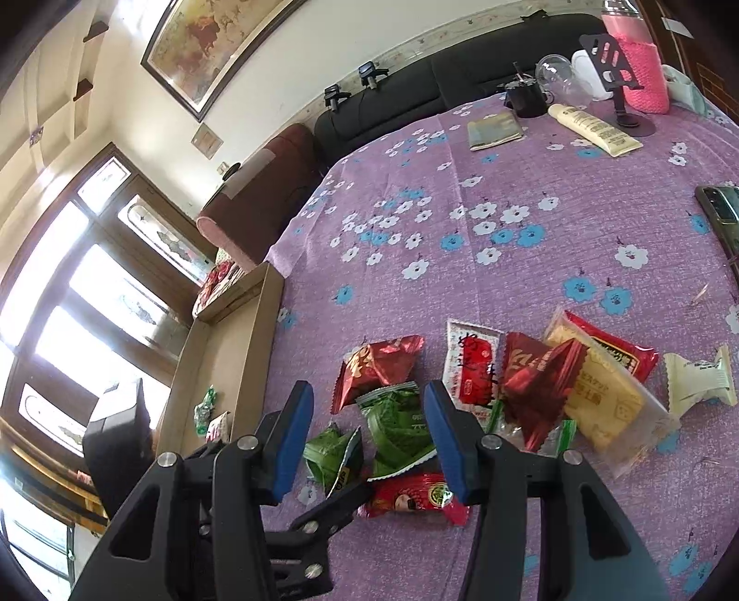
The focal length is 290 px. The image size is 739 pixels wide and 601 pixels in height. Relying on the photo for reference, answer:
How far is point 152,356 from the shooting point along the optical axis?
2.32m

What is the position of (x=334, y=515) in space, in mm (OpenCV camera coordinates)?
(-18, 105, 120)

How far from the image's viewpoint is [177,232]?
265.8 cm

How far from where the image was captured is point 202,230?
4.099 ft

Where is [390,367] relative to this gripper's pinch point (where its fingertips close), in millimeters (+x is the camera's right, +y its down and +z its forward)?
(13, -2, 51)

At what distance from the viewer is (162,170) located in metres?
2.23

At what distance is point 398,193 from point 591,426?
35.2cm

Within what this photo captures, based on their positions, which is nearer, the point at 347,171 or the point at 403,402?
the point at 403,402

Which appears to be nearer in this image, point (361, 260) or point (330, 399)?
point (330, 399)

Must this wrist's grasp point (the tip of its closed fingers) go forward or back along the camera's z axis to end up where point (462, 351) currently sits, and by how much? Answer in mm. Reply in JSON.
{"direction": "forward", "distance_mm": 29}

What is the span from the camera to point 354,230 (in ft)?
1.22

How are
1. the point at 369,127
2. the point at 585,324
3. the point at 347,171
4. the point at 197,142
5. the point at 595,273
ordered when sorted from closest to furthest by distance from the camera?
1. the point at 585,324
2. the point at 595,273
3. the point at 347,171
4. the point at 369,127
5. the point at 197,142

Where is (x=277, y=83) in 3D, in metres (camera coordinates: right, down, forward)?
(-0.604, -1.518, 1.350)

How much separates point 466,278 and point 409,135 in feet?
1.42

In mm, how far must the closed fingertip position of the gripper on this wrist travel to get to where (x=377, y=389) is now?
46

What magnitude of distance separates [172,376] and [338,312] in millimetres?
3077

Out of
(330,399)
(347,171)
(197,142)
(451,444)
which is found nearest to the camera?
(451,444)

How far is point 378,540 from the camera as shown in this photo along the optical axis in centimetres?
13.3

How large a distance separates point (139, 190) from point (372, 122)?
287.4 cm

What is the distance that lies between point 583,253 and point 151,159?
11.838 feet

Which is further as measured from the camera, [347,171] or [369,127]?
[369,127]

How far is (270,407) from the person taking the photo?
266 mm

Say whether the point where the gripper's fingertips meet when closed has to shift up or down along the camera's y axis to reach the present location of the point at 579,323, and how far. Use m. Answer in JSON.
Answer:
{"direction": "up", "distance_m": 0.031}

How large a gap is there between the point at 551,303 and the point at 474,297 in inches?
2.35

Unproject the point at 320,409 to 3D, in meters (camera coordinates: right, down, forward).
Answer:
(-0.041, 0.081, 0.227)

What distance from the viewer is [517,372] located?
0.11m

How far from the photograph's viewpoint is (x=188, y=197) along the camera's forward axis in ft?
8.40
